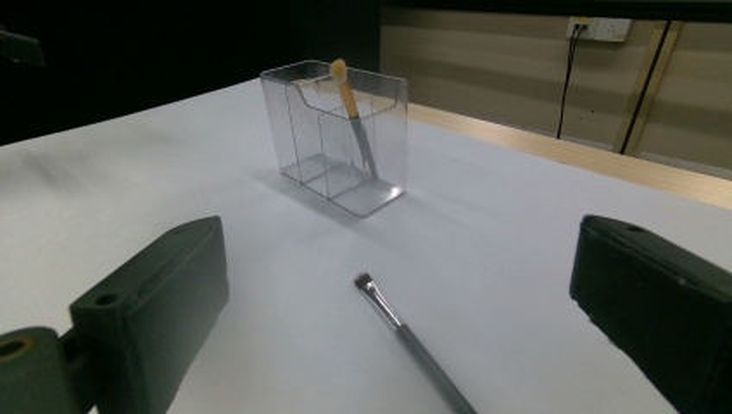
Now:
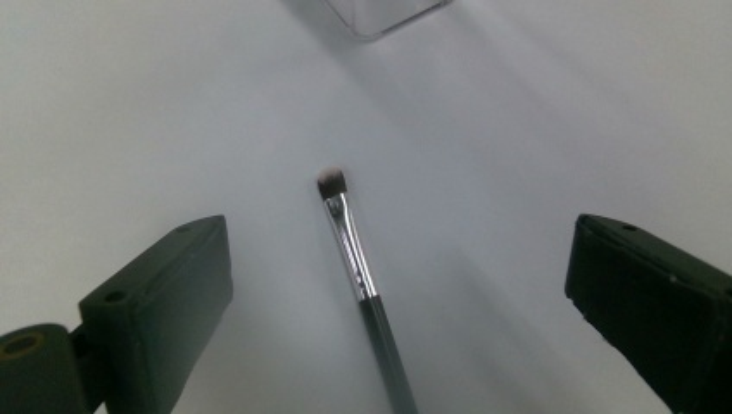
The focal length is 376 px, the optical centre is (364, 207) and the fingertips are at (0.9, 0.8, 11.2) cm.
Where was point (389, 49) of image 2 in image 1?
[377, 219]
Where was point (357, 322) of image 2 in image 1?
[396, 346]
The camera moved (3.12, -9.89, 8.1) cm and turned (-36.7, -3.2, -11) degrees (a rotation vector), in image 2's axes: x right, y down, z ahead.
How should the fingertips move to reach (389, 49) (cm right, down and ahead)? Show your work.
Match in image 1: (377, 219)
Lens distortion: small
Without the rotation = (377, 219) rotated by (36.7, 3.2, 11) degrees = (428, -48)
Disparity in y = -48 - 49 = -97 px
Pixels from centre = -48 - 207 = -255 px
Depth = (focal length * move down - pixels from centre * move ahead) / disparity = (376 * (-9.89) - (-255) * 8.1) / (-97) = (-3718.64 - (-2065.5)) / (-97) = -1653.14 / (-97) = 17.0 cm
Right of the camera = (x - centre x) * depth / focal length = (389 - 364) * 17.0 / 376 = 1.1 cm
Down from the camera = (y - centre y) * depth / focal length = (49 - 207) * 17.0 / 376 = -7.1 cm
From the fingertips = (right, down, depth) - fingertips = (1.1, -7.1, 17.0) - (0.9, 0.8, 11.2) = (0.2, -7.9, 5.8) cm
Would the fingertips close on that exact spot? no
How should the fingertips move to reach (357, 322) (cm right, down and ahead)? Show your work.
Match in image 1: (396, 346)
Lens distortion: small
Without the rotation = (396, 346) rotated by (36.7, 3.2, 11) degrees = (414, 103)
Disparity in y = 103 - 322 = -219 px
Pixels from centre = 103 - 207 = -104 px
Depth = (focal length * move down - pixels from centre * move ahead) / disparity = (376 * (-9.89) - (-104) * 8.1) / (-219) = (-3718.64 - (-842.4)) / (-219) = -2876.24 / (-219) = 13.1 cm
Right of the camera = (x - centre x) * depth / focal length = (357 - 364) * 13.1 / 376 = -0.2 cm
Down from the camera = (y - centre y) * depth / focal length = (322 - 207) * 13.1 / 376 = 4.0 cm
From the fingertips = (right, down, depth) - fingertips = (-0.2, 4.0, 13.1) - (0.9, 0.8, 11.2) = (-1.1, 3.2, 1.9) cm
Would the fingertips close on that exact spot? no
